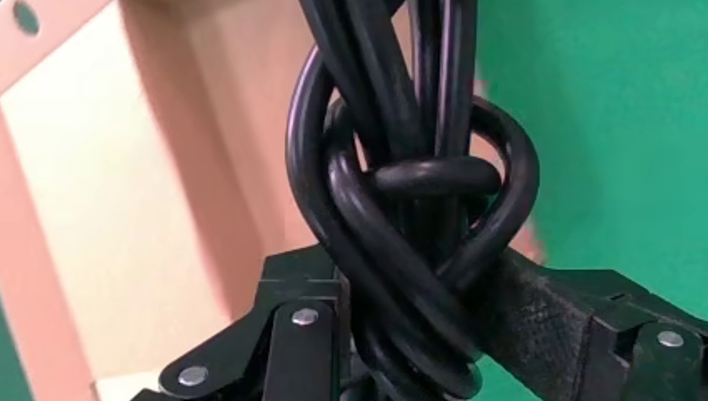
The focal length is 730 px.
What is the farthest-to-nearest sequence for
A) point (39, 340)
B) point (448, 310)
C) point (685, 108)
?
point (39, 340) > point (685, 108) > point (448, 310)

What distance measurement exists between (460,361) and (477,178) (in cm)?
3.6

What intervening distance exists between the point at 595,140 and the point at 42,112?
346 mm

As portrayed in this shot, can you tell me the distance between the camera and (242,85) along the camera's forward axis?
445mm

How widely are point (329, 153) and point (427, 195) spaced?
0.067 ft

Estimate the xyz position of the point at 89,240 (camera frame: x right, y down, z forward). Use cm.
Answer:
(-17.4, 2.6, 47.5)

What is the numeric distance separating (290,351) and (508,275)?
0.052m

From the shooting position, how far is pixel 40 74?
467mm

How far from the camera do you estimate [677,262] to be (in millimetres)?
390

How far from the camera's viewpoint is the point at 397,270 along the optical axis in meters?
0.135

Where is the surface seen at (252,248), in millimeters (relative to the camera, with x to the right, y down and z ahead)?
(-63, 30, 447)

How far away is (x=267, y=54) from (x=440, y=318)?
329 millimetres

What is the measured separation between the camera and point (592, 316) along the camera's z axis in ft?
0.417

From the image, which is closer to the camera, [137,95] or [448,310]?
[448,310]

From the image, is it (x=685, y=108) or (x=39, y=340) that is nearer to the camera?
(x=685, y=108)

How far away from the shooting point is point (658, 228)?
1.282 ft

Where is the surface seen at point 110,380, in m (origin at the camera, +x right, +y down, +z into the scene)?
(-0.166, 0.123, 0.489)

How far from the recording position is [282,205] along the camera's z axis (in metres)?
0.447

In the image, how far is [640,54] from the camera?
0.385 metres

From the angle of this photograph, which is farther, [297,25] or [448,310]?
[297,25]

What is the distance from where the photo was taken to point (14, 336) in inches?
19.80

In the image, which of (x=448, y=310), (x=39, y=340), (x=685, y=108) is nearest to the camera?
(x=448, y=310)

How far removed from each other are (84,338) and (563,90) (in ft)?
1.162
